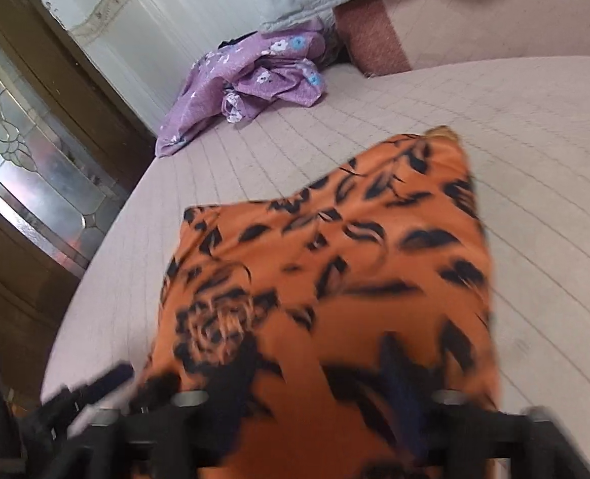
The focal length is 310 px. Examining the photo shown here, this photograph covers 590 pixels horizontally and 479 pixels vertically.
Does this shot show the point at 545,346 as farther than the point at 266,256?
No

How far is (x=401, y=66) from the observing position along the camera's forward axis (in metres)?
0.461

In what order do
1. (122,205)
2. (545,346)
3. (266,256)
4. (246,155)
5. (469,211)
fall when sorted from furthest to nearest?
(122,205) → (246,155) → (266,256) → (469,211) → (545,346)

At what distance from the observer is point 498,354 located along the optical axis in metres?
0.146

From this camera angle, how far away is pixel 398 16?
399mm

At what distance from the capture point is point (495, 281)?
0.569 ft

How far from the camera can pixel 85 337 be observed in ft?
1.205

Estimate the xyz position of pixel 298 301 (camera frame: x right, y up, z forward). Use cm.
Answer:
(0.2, -3.5, 17.5)

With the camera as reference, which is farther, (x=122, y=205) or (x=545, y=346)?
(x=122, y=205)

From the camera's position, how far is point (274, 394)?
138 mm

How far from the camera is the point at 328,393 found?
0.424 ft

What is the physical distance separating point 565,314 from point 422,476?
135mm

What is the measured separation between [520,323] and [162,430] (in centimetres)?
19.3

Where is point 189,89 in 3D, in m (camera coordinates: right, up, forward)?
(-0.298, 0.420, 0.758)

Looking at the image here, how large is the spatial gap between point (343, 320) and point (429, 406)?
3.26 inches

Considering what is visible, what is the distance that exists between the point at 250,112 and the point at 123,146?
0.702 metres

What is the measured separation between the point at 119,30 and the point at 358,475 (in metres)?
1.323

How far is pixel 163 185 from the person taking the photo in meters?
0.552

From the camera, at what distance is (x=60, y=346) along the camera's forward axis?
0.408 m

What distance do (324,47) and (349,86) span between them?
113mm

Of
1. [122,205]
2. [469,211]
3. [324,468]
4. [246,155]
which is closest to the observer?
[324,468]

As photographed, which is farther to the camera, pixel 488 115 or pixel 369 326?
pixel 488 115

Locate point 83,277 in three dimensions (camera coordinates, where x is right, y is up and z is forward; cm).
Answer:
(-42.9, -7.2, 51.8)
